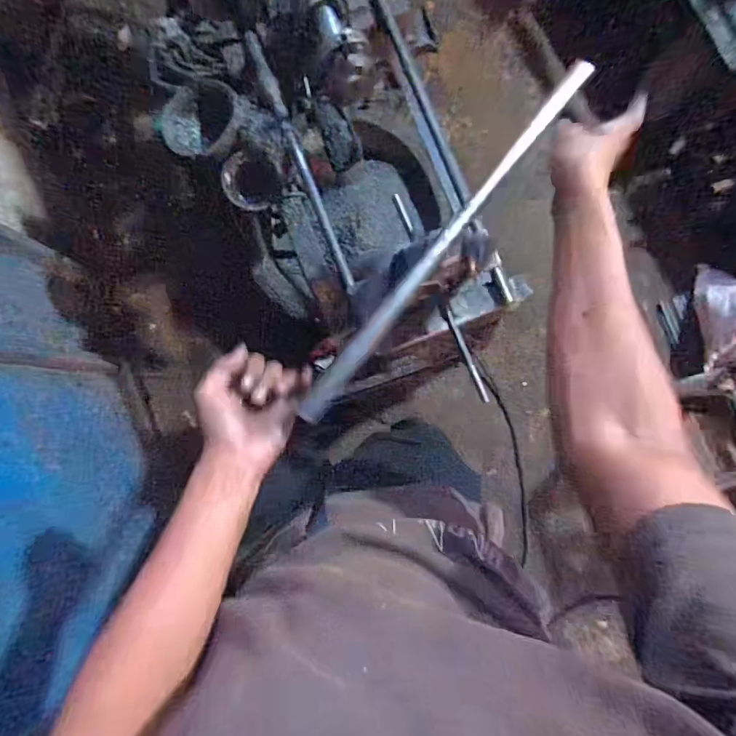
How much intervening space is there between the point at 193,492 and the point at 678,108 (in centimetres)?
164.5

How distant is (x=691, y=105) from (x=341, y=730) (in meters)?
1.68

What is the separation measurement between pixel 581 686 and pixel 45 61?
74.29 inches

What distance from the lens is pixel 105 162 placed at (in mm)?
1429

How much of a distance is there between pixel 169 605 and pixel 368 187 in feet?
3.45

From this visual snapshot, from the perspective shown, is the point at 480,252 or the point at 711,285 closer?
the point at 480,252

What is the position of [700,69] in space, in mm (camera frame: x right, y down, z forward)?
(916, -823, 1273)

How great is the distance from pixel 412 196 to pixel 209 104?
64.5cm

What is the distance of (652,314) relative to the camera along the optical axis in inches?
54.90

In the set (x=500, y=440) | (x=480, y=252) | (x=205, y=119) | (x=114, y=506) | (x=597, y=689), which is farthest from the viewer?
(x=500, y=440)

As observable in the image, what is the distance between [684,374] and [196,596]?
1.49 m

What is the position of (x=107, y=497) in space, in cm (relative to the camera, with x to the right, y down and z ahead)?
(-55.2, 27.5, 97.9)

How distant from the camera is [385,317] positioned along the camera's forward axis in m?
0.46

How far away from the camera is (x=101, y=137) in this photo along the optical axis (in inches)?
56.78

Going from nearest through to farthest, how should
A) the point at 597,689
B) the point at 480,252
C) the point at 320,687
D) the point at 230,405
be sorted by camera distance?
1. the point at 597,689
2. the point at 320,687
3. the point at 230,405
4. the point at 480,252

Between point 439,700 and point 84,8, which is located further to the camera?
point 84,8

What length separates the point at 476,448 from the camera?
1275mm

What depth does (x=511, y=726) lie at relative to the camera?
0.734 feet

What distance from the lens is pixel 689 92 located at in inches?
51.23

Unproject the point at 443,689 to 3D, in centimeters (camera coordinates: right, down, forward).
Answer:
(4.2, 17.8, 25.6)

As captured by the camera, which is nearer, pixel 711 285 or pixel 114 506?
pixel 114 506

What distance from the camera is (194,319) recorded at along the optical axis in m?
1.38

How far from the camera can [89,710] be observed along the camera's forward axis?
319 mm
